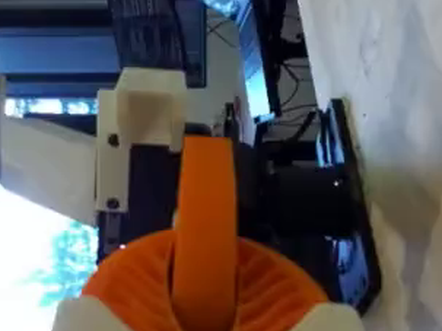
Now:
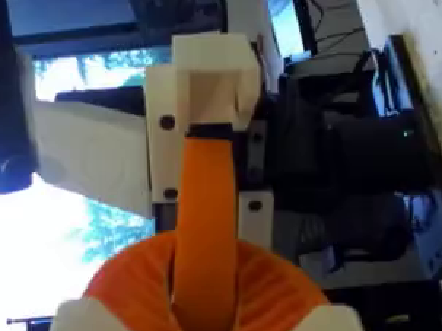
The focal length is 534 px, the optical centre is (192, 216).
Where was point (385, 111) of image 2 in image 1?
[324, 164]
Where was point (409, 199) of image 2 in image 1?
[336, 242]
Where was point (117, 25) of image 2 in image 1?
[101, 74]
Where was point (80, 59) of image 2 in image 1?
[65, 103]
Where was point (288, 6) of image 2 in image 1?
[258, 71]
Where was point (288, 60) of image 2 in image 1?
[256, 120]
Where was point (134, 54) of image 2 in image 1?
hidden
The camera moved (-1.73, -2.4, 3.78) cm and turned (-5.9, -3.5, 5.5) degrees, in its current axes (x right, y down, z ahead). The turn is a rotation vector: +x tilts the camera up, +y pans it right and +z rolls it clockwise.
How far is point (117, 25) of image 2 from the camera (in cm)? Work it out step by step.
In image 1: (101, 74)
Lens distortion: small
Corrected for the turn = (101, 74) rotated by (5.9, 3.5, -5.5) degrees = (116, 23)
Shift in y = 23 − 25 = -2 px, too small to triangulate
Depth by eye ≈ 376.0 cm
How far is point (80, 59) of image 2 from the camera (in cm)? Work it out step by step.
In image 1: (65, 103)
Lens distortion: small
Corrected for the turn = (65, 103) rotated by (5.9, 3.5, -5.5) degrees = (83, 58)
Shift in x = 83 − 80 = 3 px, too small to triangulate
Depth by eye ≈ 380.3 cm
